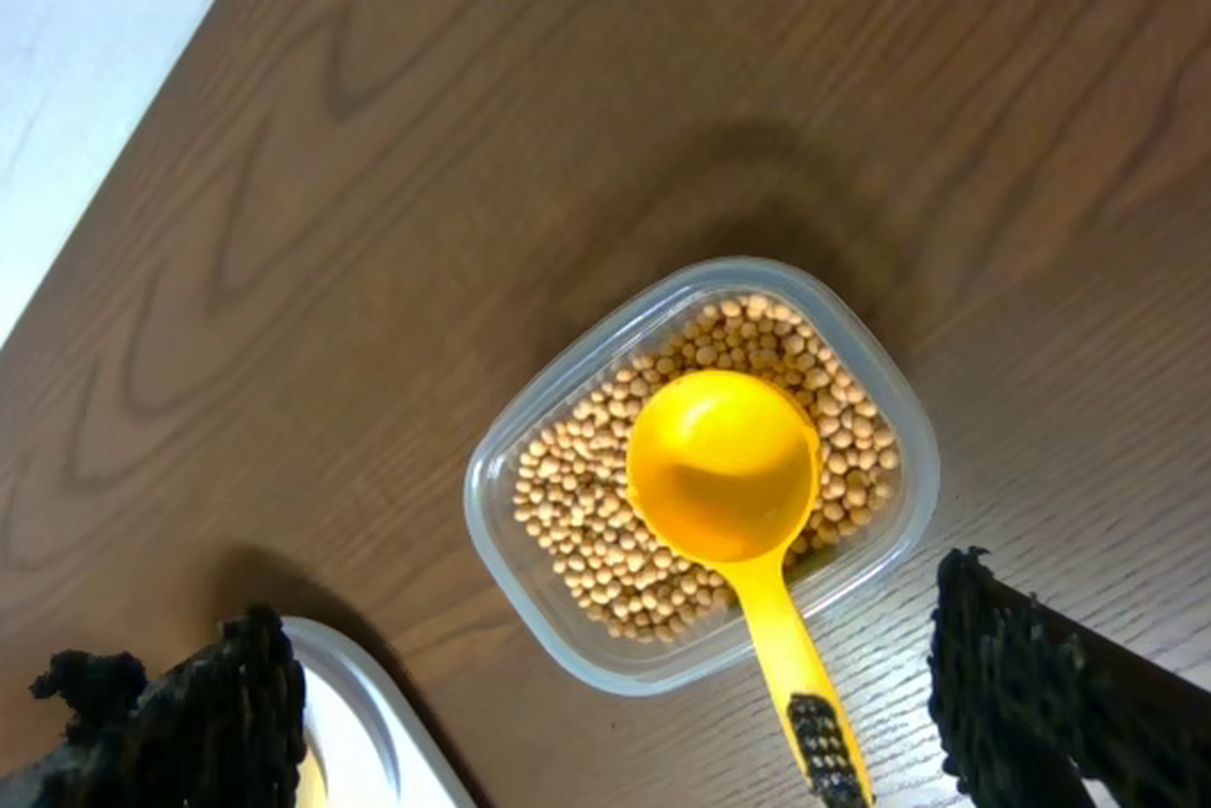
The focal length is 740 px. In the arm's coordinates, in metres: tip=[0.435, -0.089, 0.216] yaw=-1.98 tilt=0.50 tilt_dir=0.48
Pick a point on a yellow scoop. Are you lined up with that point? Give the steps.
Yellow scoop: pixel (725, 440)
Going straight down, the gripper lands at: (782, 448)
Gap right in the image ~ -0.019 m
Gap up in the image ~ 0.001 m
Image right, in the arm's axes = (cos(yaw), sin(yaw)) = (cos(-1.98), sin(-1.98)) = (-0.398, -0.917)
Image up, in the arm's axes = (-sin(yaw), cos(yaw)) = (0.917, -0.398)
Move = gap right * image right + gap up * image up = -0.019 * (-0.398, -0.917) + 0.001 * (0.917, -0.398) = (0.008, 0.017) m
Goal = tip + move = (0.435, -0.089) + (0.008, 0.017) = (0.443, -0.072) m
Distance to move = sqrt(0.008**2 + 0.017**2) = 0.019 m
Lined up (within 0.02 m)? 0.019 < 0.02, so yes
